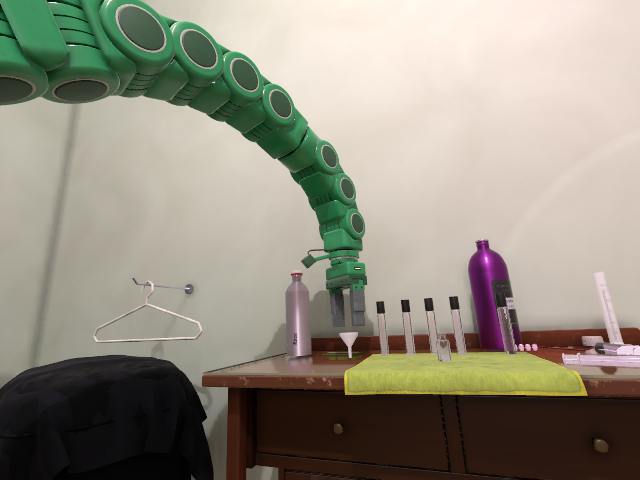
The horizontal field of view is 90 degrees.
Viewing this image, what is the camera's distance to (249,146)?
120.4 cm

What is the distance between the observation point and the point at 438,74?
1001mm

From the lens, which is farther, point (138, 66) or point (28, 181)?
point (28, 181)

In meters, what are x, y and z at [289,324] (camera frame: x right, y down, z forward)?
(-0.075, 0.208, 0.784)

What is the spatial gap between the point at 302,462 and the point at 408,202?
2.294 ft

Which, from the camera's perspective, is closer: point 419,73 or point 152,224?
point 419,73

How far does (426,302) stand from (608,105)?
2.377ft

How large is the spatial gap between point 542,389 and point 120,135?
1767 millimetres

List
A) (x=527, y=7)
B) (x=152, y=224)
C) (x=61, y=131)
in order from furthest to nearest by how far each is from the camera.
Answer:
(x=61, y=131)
(x=152, y=224)
(x=527, y=7)

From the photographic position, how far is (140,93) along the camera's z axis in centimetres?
49.8

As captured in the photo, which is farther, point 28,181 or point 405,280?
point 28,181

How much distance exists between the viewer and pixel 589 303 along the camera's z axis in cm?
74.3

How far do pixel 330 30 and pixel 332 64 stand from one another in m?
0.153

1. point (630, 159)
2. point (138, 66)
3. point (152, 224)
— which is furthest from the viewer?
point (152, 224)

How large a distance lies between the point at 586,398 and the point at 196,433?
77.0 centimetres

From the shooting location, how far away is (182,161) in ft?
4.301

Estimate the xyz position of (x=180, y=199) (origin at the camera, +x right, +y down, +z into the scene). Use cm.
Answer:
(-55.6, -16.1, 126.8)

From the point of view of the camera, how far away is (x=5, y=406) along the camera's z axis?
1.978 ft

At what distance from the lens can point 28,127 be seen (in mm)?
1456

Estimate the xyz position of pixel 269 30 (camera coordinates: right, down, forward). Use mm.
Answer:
(-207, -858, 1302)

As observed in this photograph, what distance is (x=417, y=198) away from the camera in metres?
0.938

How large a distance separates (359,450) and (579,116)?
37.96 inches

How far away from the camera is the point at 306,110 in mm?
1149
